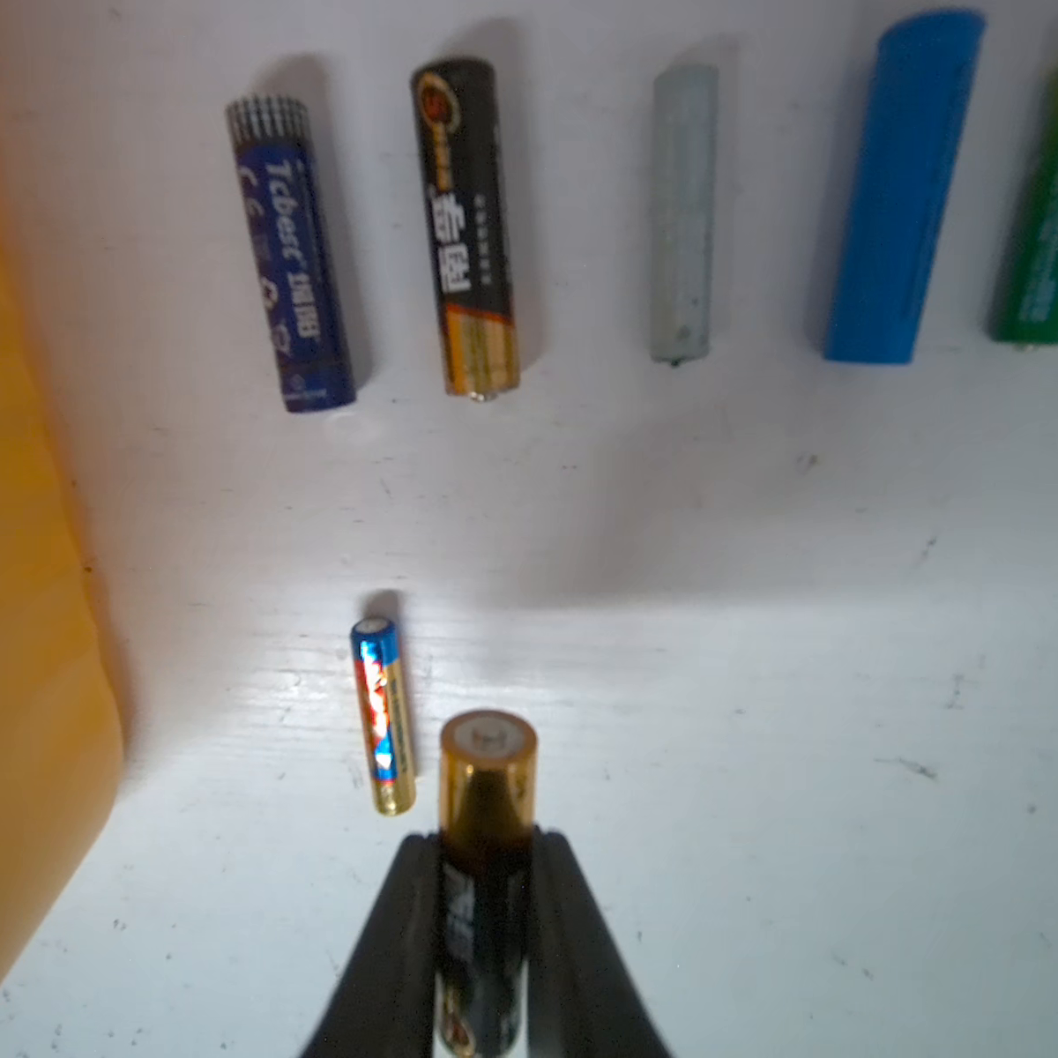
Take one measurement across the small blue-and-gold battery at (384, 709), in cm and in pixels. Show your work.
Physical size ≈ 4.4 cm
Edges: (371, 616), (400, 813)
Size in pixels = √((400 − 371)² + (813 − 616)²) = 199 px
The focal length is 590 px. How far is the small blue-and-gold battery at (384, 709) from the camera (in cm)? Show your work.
Distance = focal length × physical size / size in pixels = 590 × 4.4 / 199 = 13.0 cm
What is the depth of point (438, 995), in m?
0.085
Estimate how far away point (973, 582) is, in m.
0.123
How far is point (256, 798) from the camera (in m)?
0.144
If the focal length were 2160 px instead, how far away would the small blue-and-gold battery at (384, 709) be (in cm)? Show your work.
Distance = focal length × physical size / size in pixels = 2160 × 4.4 / 199 = 47.8 cm
